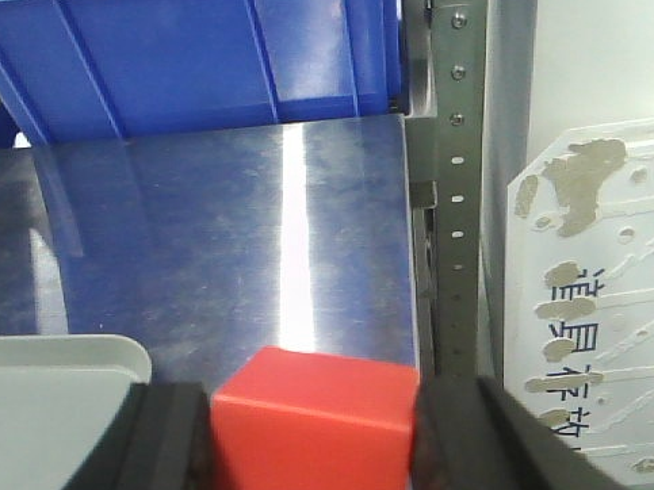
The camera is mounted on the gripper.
the point at (260, 381) distance to camera - 11.4 cm
the point at (542, 127) vs the point at (539, 352) nearer - The point at (542, 127)
depth of the point at (596, 454) - 104.2 cm
